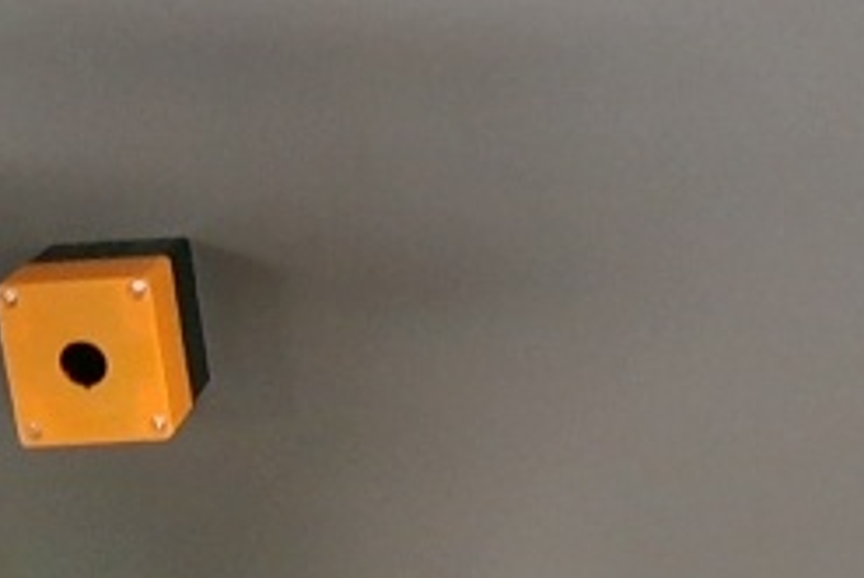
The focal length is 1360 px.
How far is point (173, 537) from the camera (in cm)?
69.9
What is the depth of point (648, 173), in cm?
64.5
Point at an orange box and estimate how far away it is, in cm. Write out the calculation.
Location: (106, 317)
Endpoints: (4, 352), (200, 338)
Size in pixels = √((200 - 4)² + (352 - 338)²) = 196 px
Physical size ≈ 8.7 cm
Depth = focal length · physical size / size in pixels = 1360 · 8.7 / 196 = 60.4 cm
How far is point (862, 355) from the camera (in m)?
0.67
